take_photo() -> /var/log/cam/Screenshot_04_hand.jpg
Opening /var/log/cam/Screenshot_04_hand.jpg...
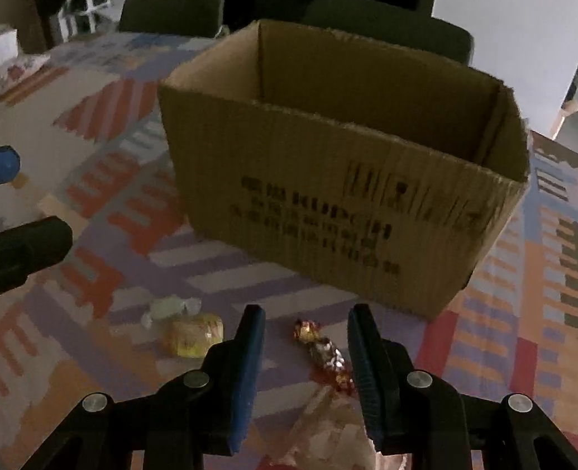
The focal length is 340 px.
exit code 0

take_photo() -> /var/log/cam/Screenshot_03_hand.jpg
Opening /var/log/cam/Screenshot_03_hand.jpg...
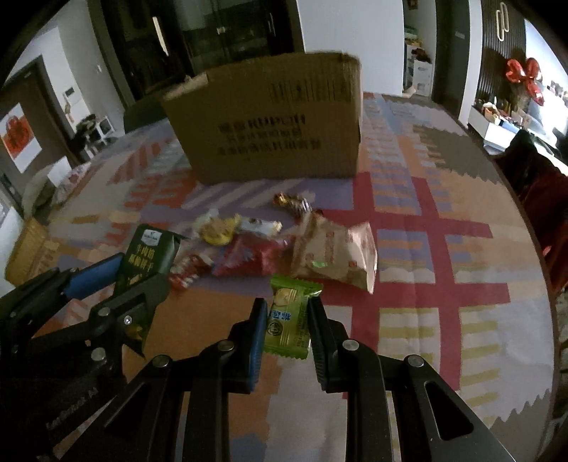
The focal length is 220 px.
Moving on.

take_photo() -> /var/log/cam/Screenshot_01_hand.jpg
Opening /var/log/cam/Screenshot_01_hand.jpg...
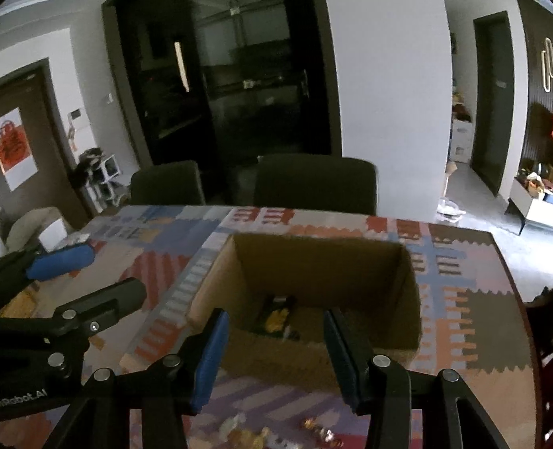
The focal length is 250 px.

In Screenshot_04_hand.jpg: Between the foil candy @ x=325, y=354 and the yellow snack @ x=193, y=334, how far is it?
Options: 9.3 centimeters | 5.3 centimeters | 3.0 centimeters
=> 9.3 centimeters
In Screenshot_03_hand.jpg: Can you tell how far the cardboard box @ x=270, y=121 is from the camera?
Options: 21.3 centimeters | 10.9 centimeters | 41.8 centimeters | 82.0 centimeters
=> 21.3 centimeters
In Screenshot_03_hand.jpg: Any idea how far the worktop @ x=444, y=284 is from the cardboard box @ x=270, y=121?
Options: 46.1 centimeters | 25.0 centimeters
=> 25.0 centimeters
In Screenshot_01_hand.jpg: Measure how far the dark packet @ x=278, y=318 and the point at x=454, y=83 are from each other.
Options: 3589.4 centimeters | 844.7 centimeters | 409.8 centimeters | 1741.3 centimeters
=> 409.8 centimeters
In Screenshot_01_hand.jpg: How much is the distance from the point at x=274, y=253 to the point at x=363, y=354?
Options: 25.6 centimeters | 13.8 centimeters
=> 25.6 centimeters
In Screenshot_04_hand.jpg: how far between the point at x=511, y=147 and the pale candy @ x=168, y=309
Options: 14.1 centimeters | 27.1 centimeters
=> 27.1 centimeters
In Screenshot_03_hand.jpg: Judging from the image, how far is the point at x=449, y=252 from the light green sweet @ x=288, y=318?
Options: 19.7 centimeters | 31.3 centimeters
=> 19.7 centimeters
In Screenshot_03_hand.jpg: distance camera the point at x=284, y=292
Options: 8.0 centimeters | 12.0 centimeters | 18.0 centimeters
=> 12.0 centimeters
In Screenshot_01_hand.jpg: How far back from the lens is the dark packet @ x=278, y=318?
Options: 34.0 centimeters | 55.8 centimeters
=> 34.0 centimeters
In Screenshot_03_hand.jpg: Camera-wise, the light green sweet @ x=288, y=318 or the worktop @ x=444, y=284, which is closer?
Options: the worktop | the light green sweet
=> the light green sweet
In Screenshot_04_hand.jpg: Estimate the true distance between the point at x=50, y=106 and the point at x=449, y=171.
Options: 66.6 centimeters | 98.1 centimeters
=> 66.6 centimeters
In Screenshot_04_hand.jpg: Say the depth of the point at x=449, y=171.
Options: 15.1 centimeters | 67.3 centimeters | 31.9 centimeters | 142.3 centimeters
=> 15.1 centimeters
